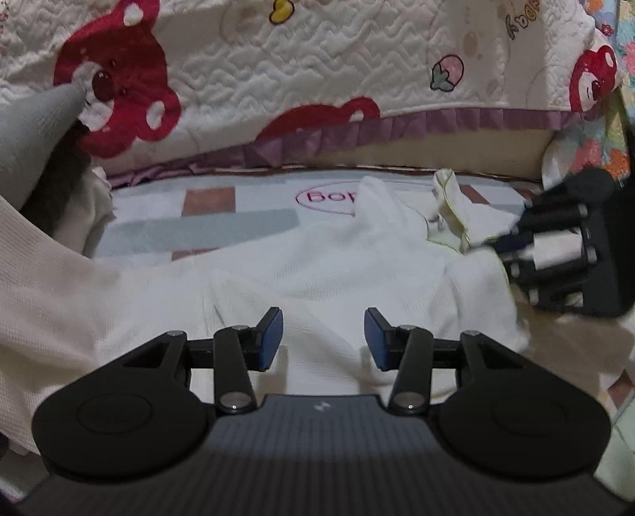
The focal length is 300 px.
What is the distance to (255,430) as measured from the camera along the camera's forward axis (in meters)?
0.05

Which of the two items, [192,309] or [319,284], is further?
[319,284]

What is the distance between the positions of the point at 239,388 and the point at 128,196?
397 mm

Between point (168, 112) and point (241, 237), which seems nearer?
point (241, 237)

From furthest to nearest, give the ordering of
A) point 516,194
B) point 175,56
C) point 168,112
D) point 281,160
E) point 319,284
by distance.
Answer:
point 516,194
point 281,160
point 168,112
point 175,56
point 319,284

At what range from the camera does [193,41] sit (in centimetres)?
30.3

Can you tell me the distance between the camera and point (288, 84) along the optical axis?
1.225 feet

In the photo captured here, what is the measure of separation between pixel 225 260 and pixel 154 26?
1.103ft

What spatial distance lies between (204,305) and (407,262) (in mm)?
196

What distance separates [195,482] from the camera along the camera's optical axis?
3.5 cm

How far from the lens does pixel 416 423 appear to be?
0.171ft

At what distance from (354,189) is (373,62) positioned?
0.20 meters

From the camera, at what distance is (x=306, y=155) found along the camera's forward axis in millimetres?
452

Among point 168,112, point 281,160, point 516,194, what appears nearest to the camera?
point 168,112

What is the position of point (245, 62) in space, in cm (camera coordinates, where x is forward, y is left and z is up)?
(34.2, 10.4, 25.1)

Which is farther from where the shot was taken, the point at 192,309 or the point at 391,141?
the point at 391,141

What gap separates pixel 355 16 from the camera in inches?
12.83

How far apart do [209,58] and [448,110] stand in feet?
1.28

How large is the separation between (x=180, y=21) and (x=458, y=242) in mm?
460

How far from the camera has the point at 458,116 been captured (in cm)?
45.1

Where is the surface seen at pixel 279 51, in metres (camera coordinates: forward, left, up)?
(0.342, 0.056, 0.267)

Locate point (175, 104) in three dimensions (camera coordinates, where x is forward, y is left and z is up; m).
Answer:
(0.351, 0.207, 0.201)

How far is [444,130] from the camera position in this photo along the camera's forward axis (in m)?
0.47
